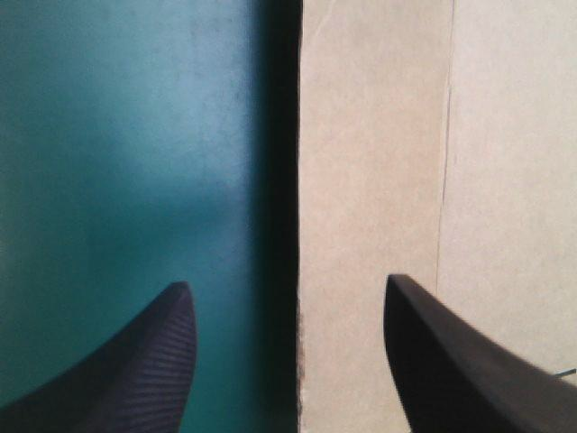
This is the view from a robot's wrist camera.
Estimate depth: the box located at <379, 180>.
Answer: Estimated at 22.8 centimeters.
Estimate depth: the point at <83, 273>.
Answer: Estimated at 18.5 centimeters.
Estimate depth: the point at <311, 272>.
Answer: Estimated at 21.9 centimeters.
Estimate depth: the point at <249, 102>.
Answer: Estimated at 20.1 centimeters.
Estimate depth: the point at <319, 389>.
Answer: Estimated at 22.9 centimeters.
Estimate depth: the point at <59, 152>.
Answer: Estimated at 17.7 centimeters.
